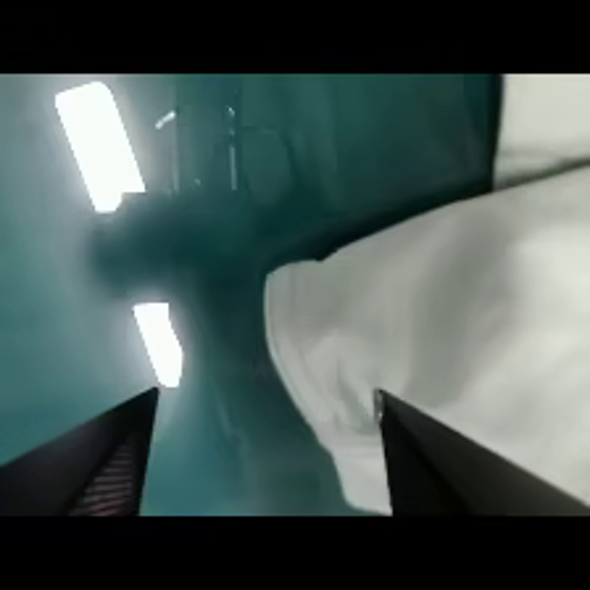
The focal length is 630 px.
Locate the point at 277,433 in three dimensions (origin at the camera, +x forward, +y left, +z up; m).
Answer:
(0.235, -0.001, -0.048)

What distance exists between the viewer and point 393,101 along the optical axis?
0.656ft

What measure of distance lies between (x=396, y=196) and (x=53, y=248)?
0.114m

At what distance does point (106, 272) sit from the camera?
0.689 ft

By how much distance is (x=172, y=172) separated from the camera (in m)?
0.201

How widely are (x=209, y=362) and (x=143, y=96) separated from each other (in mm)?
91

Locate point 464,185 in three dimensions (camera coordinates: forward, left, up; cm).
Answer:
(21.1, -6.3, 4.0)

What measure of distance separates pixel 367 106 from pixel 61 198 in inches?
3.98

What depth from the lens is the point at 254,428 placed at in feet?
0.767

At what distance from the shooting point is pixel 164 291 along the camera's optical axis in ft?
0.701

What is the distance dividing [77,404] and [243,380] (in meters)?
0.059

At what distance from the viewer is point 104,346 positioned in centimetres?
21.8

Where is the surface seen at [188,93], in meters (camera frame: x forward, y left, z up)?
(0.194, 0.027, 0.065)

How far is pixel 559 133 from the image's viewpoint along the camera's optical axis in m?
0.205

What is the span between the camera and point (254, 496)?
244mm

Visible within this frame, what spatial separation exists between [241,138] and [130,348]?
81 mm

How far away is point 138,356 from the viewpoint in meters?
0.221

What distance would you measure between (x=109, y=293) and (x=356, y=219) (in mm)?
86
